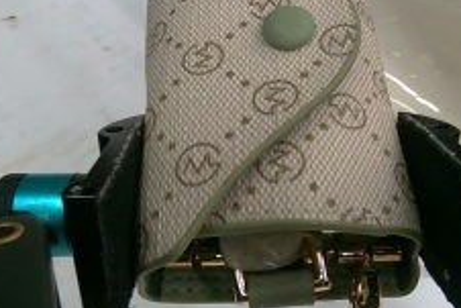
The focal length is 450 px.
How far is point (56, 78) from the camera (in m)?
0.288
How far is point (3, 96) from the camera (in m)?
0.275
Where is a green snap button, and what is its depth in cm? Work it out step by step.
Pixel: (288, 23)
Endpoints: (264, 28), (315, 28)
Size in the image = 315 − 264 = 51 px
True size ≈ 1.2 cm
Depth = focal length × true size ÷ size in the image = 450 × 1.2 ÷ 51 = 10.6 cm
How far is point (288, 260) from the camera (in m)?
0.093
